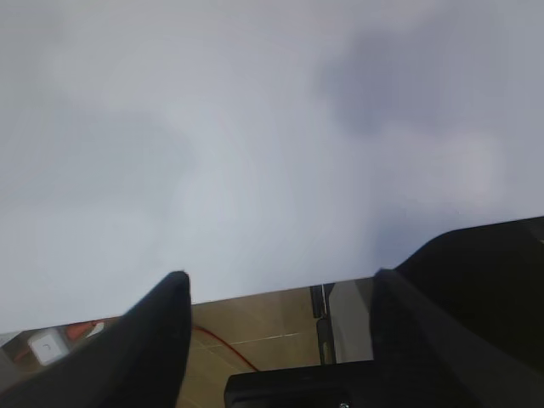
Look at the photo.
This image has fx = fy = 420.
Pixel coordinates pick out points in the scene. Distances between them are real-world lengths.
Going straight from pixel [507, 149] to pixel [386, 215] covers 3.6 inches.
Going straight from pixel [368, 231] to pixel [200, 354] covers 39.0 inches.
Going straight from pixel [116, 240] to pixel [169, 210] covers 1.8 inches.
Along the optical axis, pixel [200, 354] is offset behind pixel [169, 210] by 33.5 inches.
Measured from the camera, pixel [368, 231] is 11.7 inches away.
